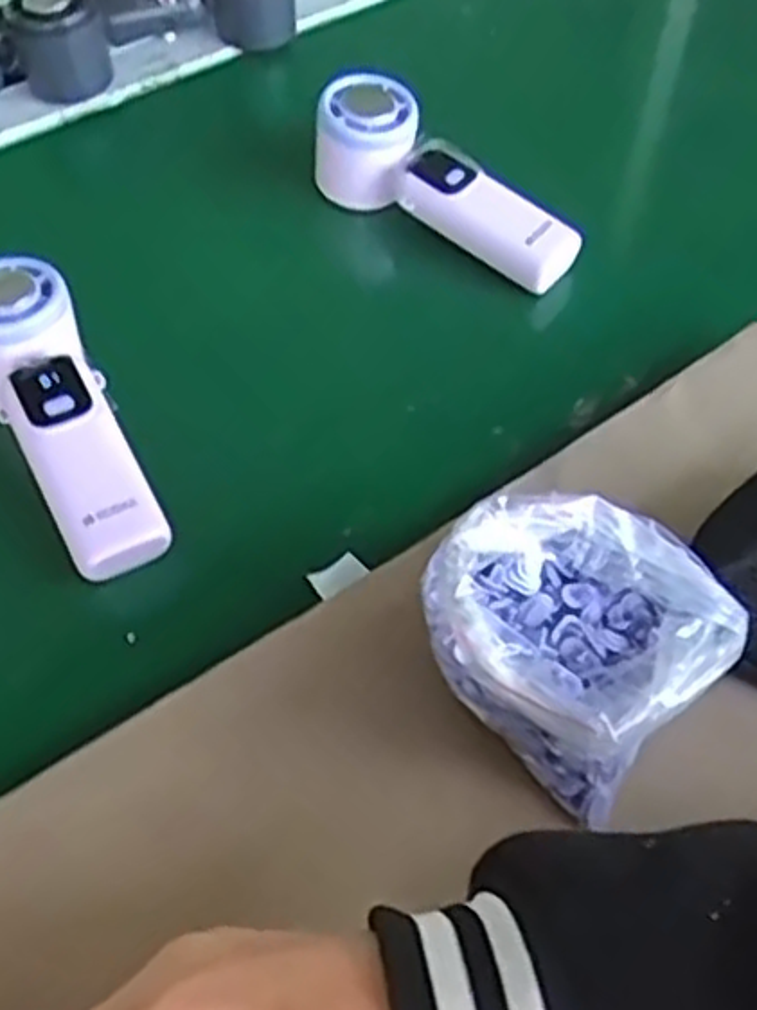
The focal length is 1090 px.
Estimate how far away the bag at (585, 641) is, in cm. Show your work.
Opposite edges: (451, 529), (677, 715)
Physical size: about 11.2 cm
Size in pixels = sqrt((677 - 451)^2 + (715 - 529)^2) = 293 px
Depth = focal length * physical size / size in pixels = 1090 * 11.2 / 293 = 41.7 cm
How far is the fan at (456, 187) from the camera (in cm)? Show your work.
Opposite edges: (318, 101), (545, 293)
Physical size: about 16.8 cm
Size in pixels = sqrt((545 - 318)^2 + (293 - 101)^2) = 297 px
Depth = focal length * physical size / size in pixels = 1090 * 16.8 / 297 = 61.7 cm
